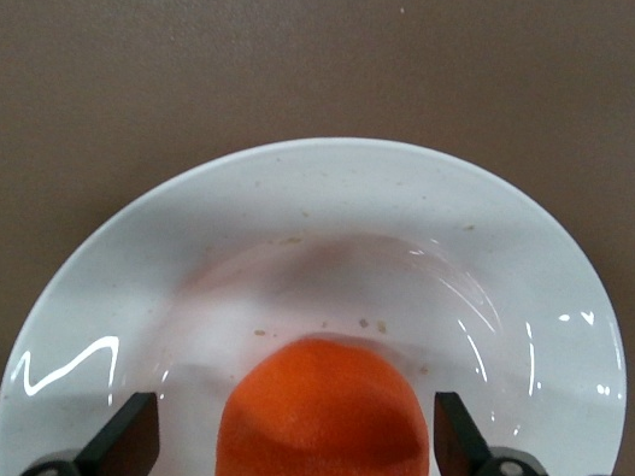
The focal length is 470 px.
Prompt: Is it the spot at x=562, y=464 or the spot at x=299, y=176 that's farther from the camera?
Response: the spot at x=562, y=464

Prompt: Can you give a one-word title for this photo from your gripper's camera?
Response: Grasping

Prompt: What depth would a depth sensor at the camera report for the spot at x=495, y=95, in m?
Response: 0.176 m

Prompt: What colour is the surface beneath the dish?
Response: The surface is brown.

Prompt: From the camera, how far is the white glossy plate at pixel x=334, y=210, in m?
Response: 0.157 m

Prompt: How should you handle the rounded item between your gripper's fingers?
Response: Close your fingers gently around its sides so you don't crush it or knock it away.

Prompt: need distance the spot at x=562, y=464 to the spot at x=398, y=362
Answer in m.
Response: 0.079 m

